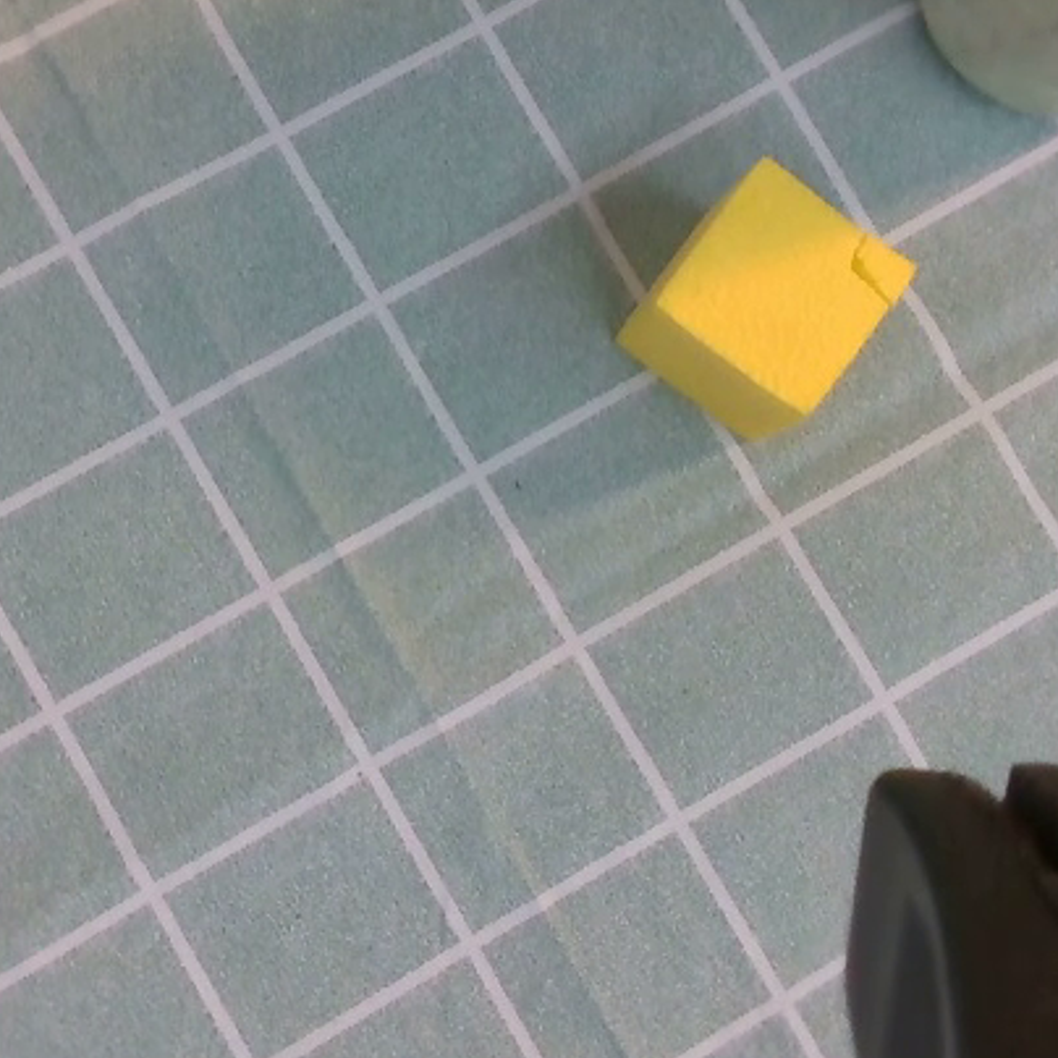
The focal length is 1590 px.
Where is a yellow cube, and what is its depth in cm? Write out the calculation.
Position in the image: (779, 286)
Edge pixels: (695, 400), (834, 213)
Size in pixels = √((834 - 695)² + (400 - 213)²) = 233 px
Physical size ≈ 4.5 cm
Distance = focal length × physical size / size in pixels = 1590 × 4.5 / 233 = 30.7 cm
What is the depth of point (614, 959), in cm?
31.7
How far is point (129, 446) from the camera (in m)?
0.323
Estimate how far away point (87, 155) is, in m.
0.330
